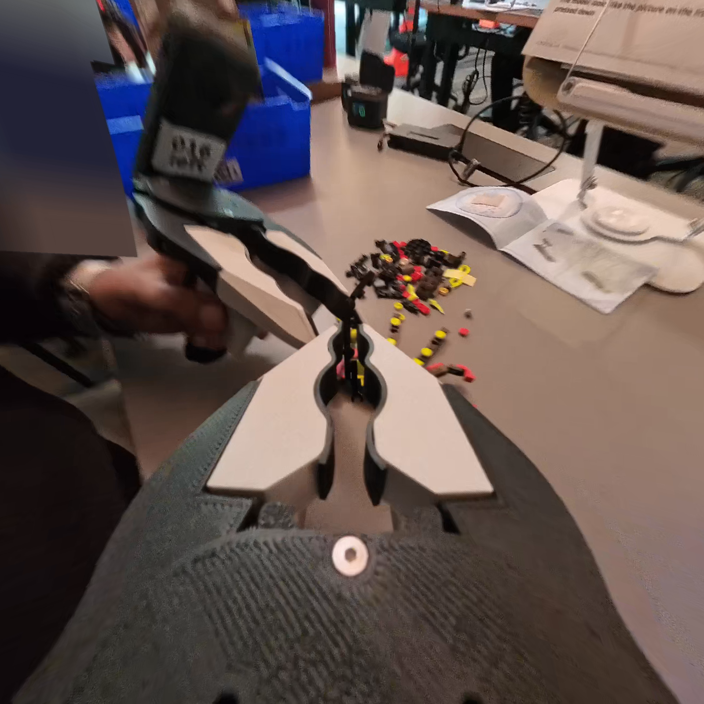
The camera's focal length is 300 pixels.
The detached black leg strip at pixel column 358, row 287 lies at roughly 319 mm from the camera.
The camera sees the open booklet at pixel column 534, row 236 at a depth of 377 mm.
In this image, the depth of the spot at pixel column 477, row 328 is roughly 296 mm.
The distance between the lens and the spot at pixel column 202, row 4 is 399 mm.
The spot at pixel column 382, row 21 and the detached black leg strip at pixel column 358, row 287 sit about 3633 mm from each other.
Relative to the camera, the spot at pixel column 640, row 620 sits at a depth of 167 mm.
